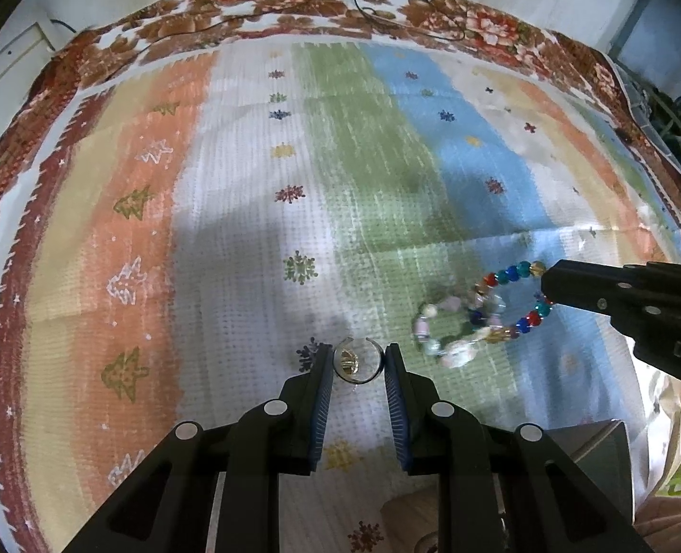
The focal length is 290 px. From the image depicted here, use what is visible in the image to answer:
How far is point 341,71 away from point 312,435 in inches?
15.74

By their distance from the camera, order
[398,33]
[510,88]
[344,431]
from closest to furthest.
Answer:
1. [344,431]
2. [510,88]
3. [398,33]

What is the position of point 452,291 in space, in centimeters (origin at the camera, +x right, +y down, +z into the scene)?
(7.8, 1.0, 19.6)

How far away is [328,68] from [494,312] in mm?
355

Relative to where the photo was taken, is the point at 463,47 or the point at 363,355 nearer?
the point at 363,355

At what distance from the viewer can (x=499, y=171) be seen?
25.6cm

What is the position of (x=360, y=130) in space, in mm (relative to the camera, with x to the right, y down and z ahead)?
(18, -142, 259)

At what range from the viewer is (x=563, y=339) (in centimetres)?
18.7

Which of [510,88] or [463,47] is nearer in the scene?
[510,88]

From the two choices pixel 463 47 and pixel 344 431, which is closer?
pixel 344 431

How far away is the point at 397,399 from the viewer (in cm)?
8.7

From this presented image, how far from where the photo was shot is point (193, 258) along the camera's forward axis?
0.18m

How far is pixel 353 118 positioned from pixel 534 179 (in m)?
0.21

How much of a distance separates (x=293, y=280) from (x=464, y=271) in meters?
0.12

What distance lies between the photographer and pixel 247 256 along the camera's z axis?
189 mm

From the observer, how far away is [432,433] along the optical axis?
0.07 metres

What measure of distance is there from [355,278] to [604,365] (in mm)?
241

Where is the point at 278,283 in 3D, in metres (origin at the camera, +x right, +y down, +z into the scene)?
(-0.040, 0.004, 0.185)

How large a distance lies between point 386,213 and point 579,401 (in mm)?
224

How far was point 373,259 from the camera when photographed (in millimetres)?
200

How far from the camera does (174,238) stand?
18.9 centimetres

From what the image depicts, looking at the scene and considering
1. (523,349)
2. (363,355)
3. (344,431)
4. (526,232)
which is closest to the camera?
(363,355)

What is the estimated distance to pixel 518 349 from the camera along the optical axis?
18.2 cm
